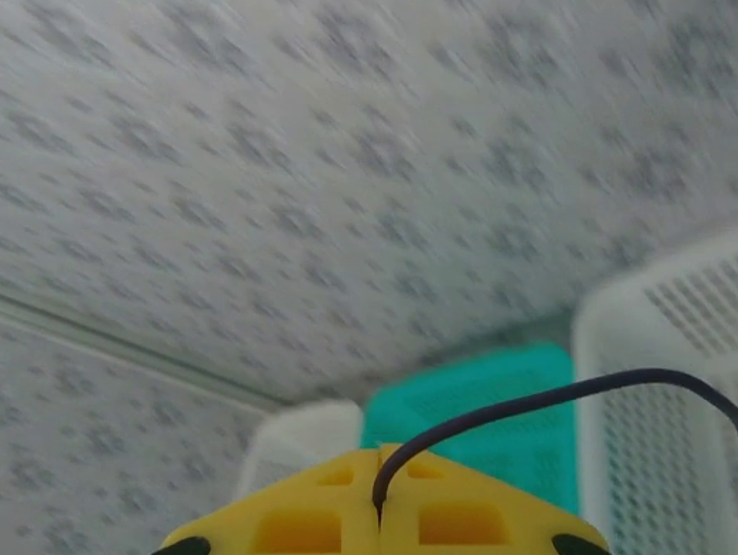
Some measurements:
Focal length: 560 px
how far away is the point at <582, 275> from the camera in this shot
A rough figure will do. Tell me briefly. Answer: The distance from the camera to the point at <582, 275> is 0.45 metres.
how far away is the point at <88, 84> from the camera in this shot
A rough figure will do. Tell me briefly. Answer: The distance from the camera to the point at <88, 84> is 0.36 metres.
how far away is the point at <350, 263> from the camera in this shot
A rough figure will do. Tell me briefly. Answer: The distance from the camera to the point at <350, 263> is 0.50 metres.
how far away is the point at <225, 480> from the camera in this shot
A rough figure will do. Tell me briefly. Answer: The distance from the camera to the point at <225, 480> is 0.80 metres.
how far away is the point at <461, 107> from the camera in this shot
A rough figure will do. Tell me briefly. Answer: The distance from the camera to the point at <461, 107> is 0.32 metres.
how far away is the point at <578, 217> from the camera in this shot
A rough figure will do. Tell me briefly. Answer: The distance from the camera to the point at <578, 217> is 0.39 metres.
